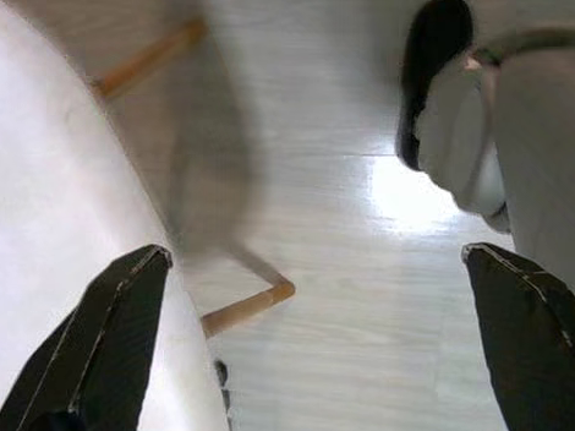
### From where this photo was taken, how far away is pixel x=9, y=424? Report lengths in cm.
about 6.6 centimeters

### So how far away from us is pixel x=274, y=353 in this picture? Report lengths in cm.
about 75.8 centimeters

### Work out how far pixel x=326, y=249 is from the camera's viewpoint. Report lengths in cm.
about 68.0 centimeters

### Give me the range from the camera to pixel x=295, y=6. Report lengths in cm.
about 58.3 centimeters

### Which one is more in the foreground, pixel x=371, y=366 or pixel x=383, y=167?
pixel x=383, y=167

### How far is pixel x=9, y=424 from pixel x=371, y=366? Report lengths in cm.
about 70.9 centimeters

